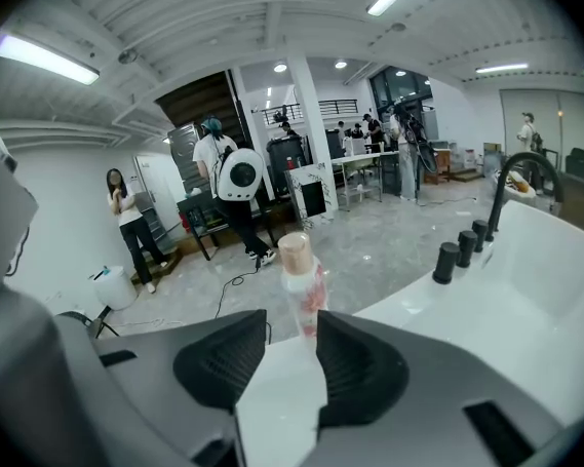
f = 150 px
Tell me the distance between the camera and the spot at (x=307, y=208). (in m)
2.03 m
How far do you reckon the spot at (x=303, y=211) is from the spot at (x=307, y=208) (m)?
0.07 m
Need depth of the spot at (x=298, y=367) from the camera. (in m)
0.22 m
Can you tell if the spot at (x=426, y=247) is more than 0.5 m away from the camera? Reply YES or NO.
YES
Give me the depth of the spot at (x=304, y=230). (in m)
2.13 m
